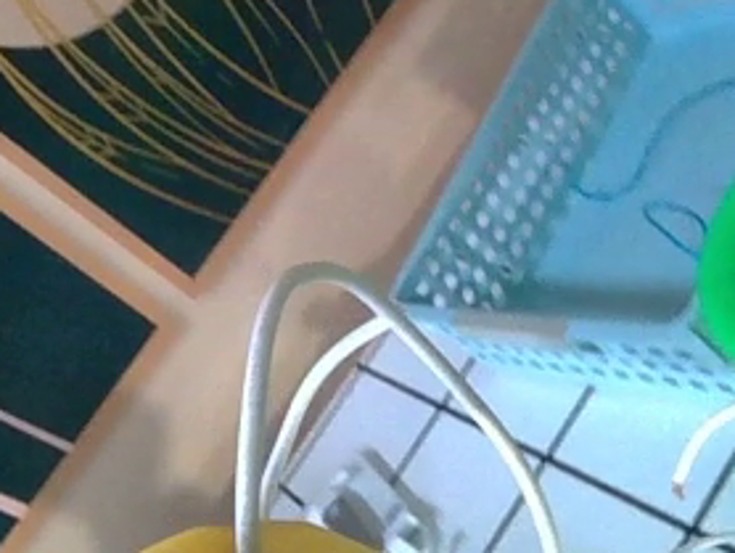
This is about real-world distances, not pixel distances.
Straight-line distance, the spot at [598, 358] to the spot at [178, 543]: 46 cm.
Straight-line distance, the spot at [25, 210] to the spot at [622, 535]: 43 cm.
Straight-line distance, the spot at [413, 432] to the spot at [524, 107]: 22 cm.
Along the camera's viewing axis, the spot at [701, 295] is 43 cm out.
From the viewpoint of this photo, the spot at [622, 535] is 52 cm away.
